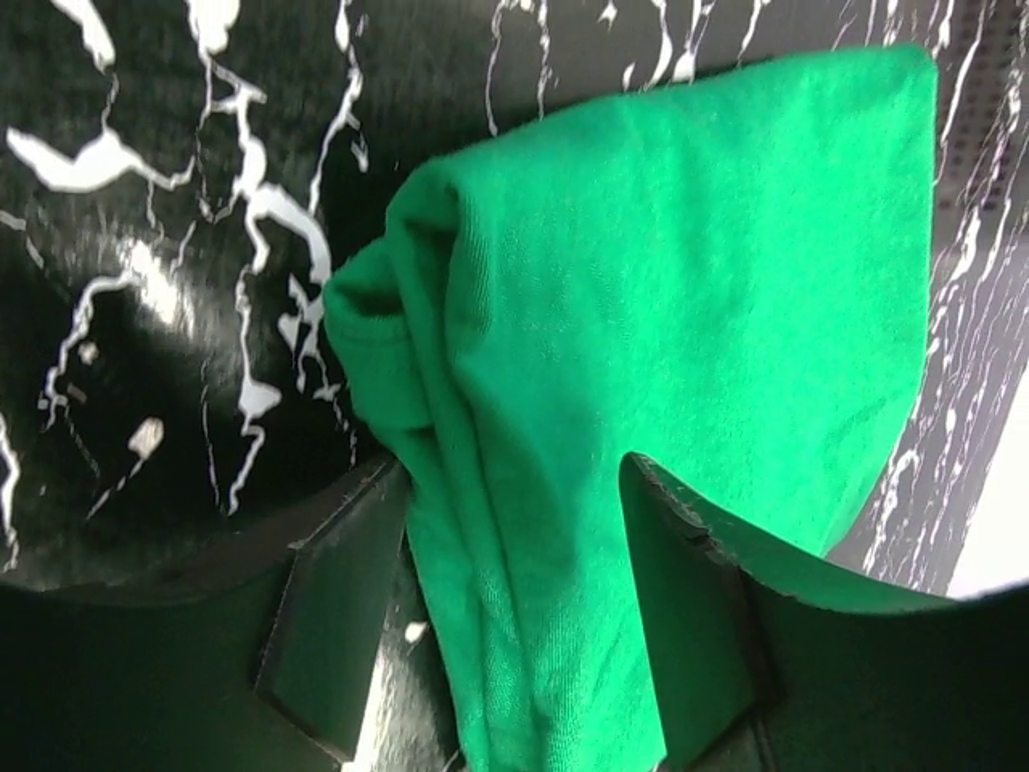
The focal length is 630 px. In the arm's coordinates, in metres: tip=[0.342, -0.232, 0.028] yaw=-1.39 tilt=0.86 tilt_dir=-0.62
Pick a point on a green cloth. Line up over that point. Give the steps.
Green cloth: at (677, 274)
Going straight down, the gripper lands at: (508, 473)
Error right in the image ≈ 0.048 m
Error up in the image ≈ 0.044 m
Image right, in the arm's axes = (cos(yaw), sin(yaw)) = (cos(-1.39), sin(-1.39)) = (0.180, -0.984)
Image up, in the arm's axes = (-sin(yaw), cos(yaw)) = (0.984, 0.180)
Move = error right × image right + error up × image up = 0.048 × (0.180, -0.984) + 0.044 × (0.984, 0.180) = (0.052, -0.039) m
Goal = tip + move = (0.342, -0.232) + (0.052, -0.039) = (0.394, -0.271) m
Length of the move = √(0.052² + (-0.039)²) = 0.065 m
Lined up already (within 0.02 m)? 0.065 ≥ 0.02, so no
